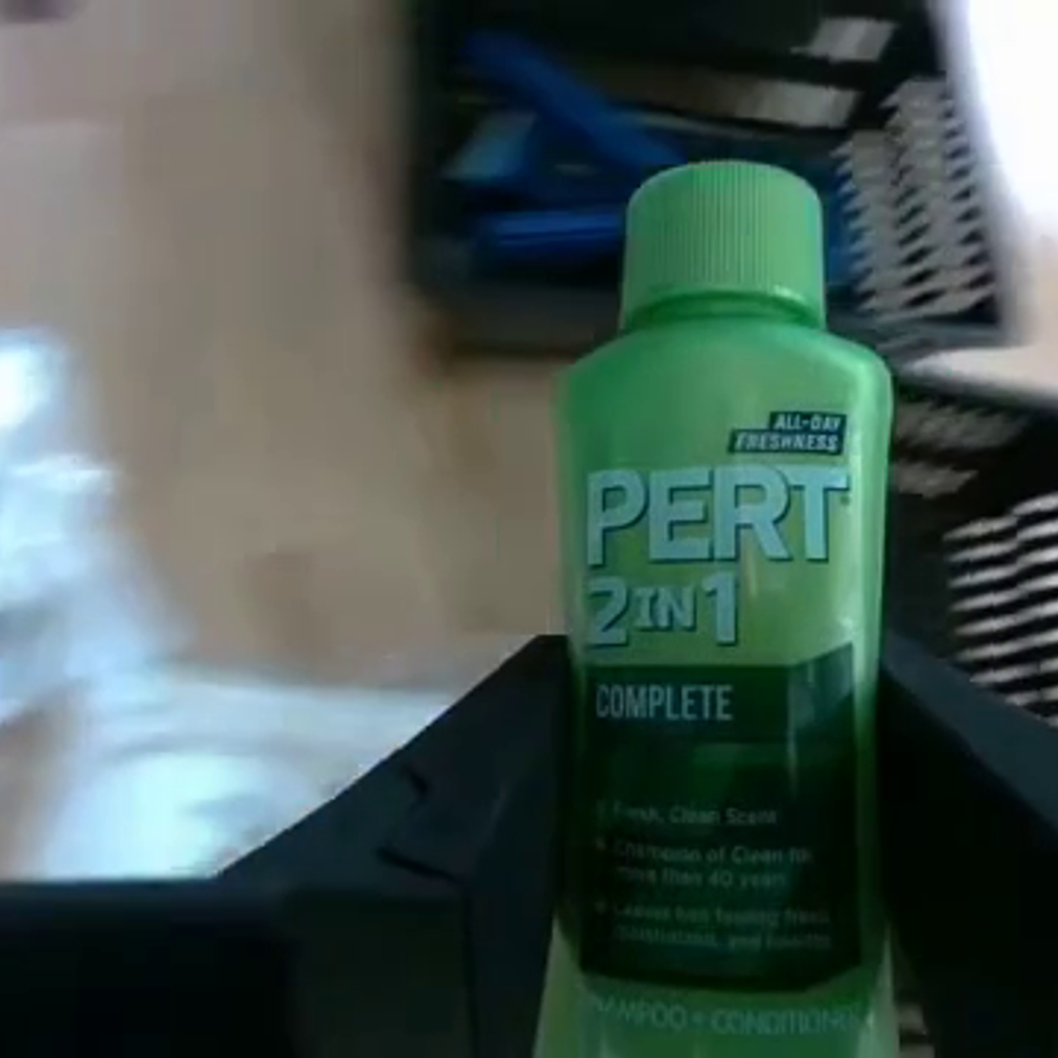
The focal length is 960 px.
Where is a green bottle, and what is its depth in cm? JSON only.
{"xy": [721, 415], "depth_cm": 9.0}
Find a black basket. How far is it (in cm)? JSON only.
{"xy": [833, 101], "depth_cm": 29.3}
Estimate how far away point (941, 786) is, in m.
0.079
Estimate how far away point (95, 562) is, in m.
0.204
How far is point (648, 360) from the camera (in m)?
0.093
